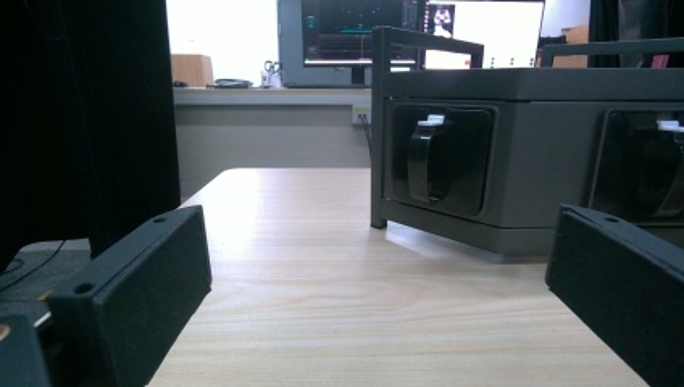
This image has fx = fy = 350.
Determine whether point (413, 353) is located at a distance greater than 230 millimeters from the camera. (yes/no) no
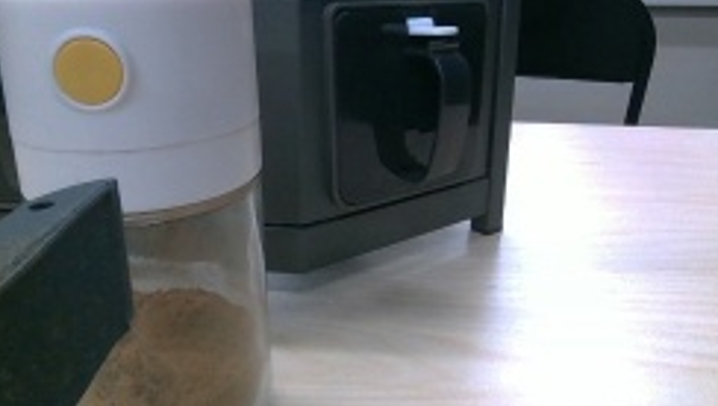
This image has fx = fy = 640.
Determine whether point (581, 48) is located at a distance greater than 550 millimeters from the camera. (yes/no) yes
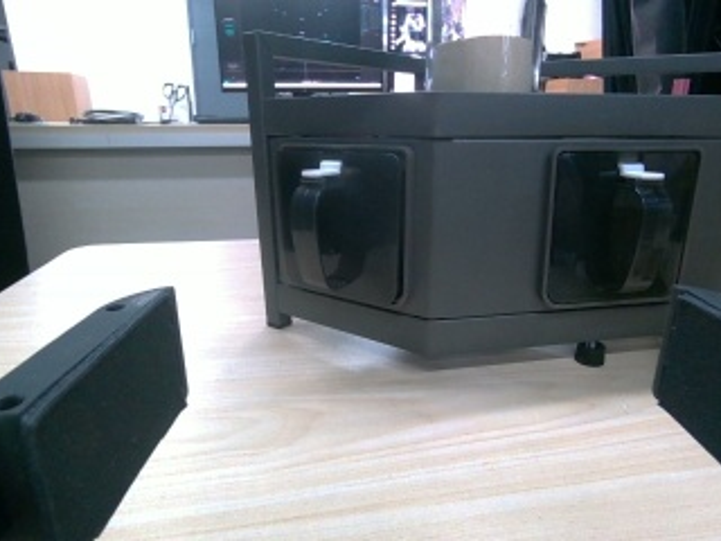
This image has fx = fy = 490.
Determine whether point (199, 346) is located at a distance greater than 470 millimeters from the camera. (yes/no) no
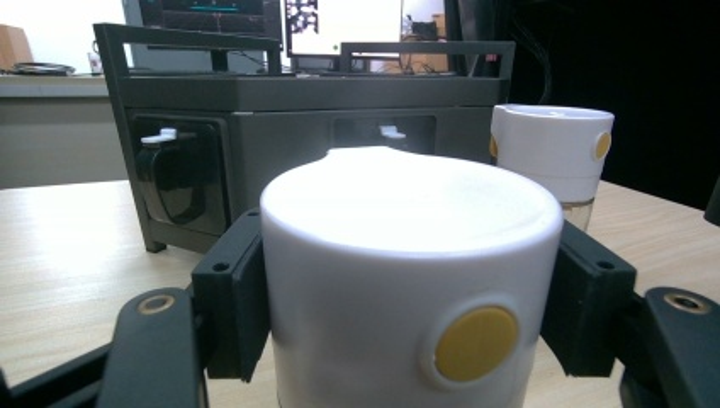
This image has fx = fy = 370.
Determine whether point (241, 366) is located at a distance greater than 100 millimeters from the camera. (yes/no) no
